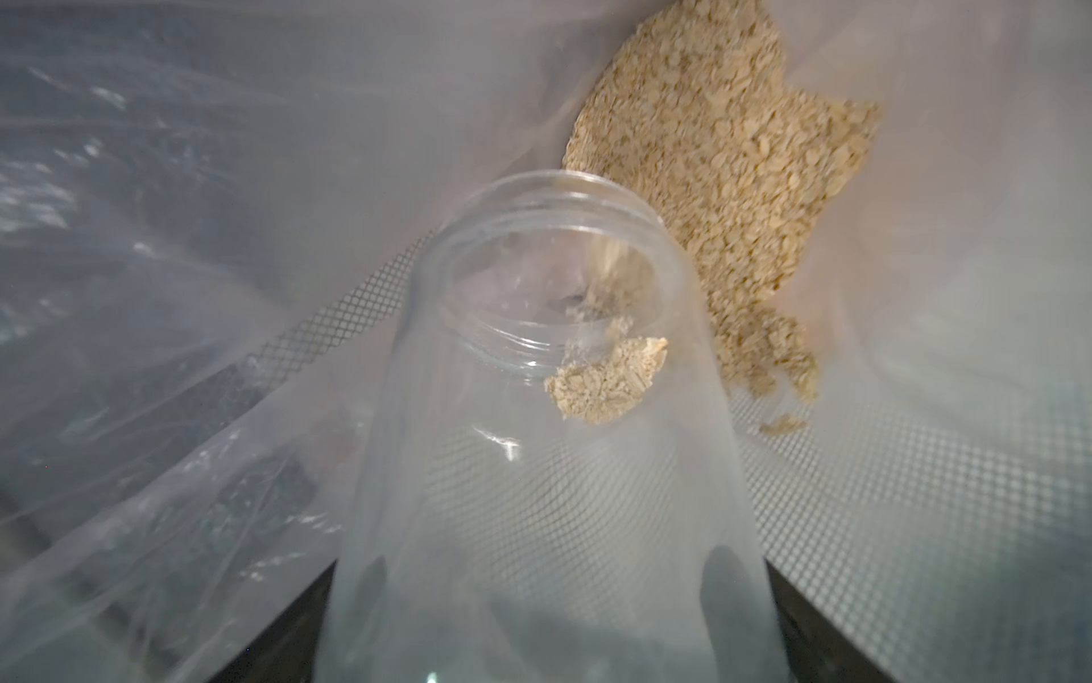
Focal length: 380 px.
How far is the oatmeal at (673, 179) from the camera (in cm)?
21.1
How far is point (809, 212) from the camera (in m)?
0.196
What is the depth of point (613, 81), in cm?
22.3
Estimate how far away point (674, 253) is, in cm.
22.5
